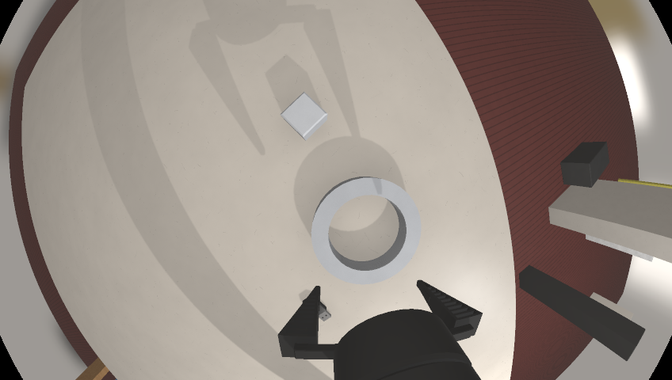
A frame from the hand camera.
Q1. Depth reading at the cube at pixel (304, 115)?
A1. 19.0 cm

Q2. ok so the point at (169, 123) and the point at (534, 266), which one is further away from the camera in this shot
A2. the point at (534, 266)

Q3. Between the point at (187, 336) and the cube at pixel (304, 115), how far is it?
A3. 35.0 cm

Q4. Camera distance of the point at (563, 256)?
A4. 112.3 cm

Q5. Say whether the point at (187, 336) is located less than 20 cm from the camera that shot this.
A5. no

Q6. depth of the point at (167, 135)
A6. 21.2 cm

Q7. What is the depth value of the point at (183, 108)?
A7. 21.0 cm

